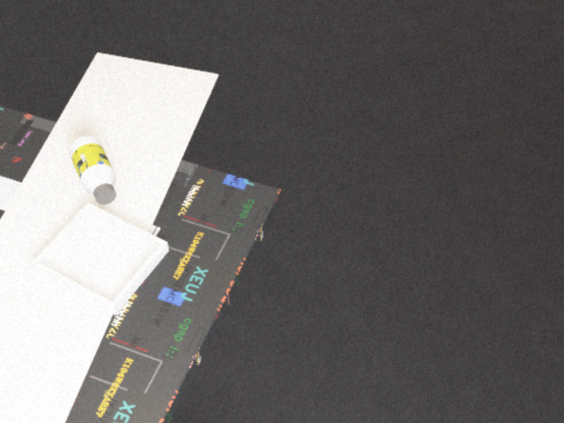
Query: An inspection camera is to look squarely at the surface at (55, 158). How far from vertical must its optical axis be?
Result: About 0°.
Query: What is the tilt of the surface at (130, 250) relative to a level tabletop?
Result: About 0°.
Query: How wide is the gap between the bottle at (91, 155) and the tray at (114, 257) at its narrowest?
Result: About 0.6 cm.
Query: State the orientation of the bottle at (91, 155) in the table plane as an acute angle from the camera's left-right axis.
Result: About 65°.
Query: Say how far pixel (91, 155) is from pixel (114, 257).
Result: About 15.7 cm.
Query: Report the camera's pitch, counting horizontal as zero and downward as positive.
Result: About 51°.
